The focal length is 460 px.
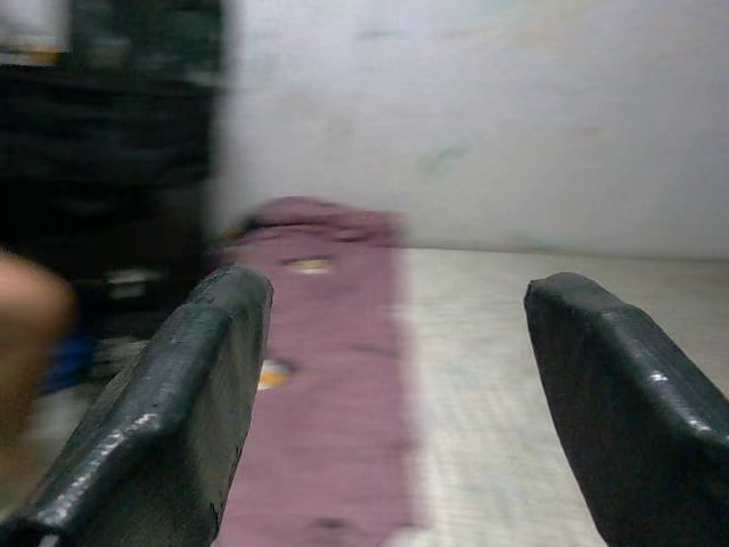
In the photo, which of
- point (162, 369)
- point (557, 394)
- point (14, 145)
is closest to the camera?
point (162, 369)

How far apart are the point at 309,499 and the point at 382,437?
138 mm

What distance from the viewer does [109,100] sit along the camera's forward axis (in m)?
0.88

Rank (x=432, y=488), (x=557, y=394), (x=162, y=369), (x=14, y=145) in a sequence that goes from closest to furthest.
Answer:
(x=162, y=369) → (x=557, y=394) → (x=432, y=488) → (x=14, y=145)

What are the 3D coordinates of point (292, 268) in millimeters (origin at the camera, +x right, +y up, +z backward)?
(-173, 5, -1095)

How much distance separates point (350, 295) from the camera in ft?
3.22

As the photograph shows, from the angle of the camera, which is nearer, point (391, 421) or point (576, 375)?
point (576, 375)

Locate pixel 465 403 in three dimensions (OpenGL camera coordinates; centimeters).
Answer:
(15.9, -21.2, -73.3)

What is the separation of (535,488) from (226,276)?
62.7cm

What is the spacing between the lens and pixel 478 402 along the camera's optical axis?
738 millimetres

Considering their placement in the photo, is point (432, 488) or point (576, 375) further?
point (432, 488)

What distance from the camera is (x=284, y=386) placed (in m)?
0.73

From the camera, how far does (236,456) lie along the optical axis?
81mm

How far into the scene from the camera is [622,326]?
2.81 inches

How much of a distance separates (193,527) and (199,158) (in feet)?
3.42

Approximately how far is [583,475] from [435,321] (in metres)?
0.88

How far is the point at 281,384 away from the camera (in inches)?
28.87

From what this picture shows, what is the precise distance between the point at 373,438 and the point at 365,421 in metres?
0.03

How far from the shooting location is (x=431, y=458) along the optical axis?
629 millimetres

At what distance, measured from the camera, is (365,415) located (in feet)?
2.22

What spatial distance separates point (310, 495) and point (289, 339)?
33.5 cm

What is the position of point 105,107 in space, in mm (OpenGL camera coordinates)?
(-503, 315, -886)

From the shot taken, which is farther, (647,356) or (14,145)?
(14,145)
